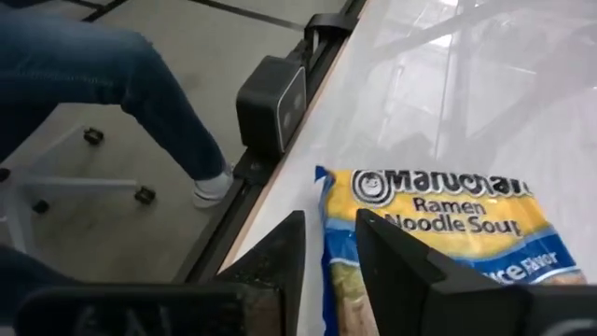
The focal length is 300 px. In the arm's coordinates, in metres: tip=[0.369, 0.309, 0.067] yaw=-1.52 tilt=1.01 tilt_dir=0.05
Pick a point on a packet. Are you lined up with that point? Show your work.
Packet: pixel (448, 224)
Going straight down, the gripper lands at: (324, 247)
Gap right in the image ≈ 0.058 m
Gap up in the image ≈ 0.013 m
Image right, in the arm's axes = (cos(yaw), sin(yaw)) = (cos(-1.52), sin(-1.52)) = (0.051, -0.999)
Image up, in the arm's axes = (-sin(yaw), cos(yaw)) = (0.999, 0.051)
Move = gap right × image right + gap up × image up = 0.058 × (0.051, -0.999) + 0.013 × (0.999, 0.051) = (0.016, -0.057) m
Target = tip + move = (0.369, 0.309) + (0.016, -0.057) = (0.385, 0.252) m
Length of the move = √(0.016² + (-0.057)²) = 0.059 m
Lined up (within 0.02 m)? 0.059 ≥ 0.02, so no
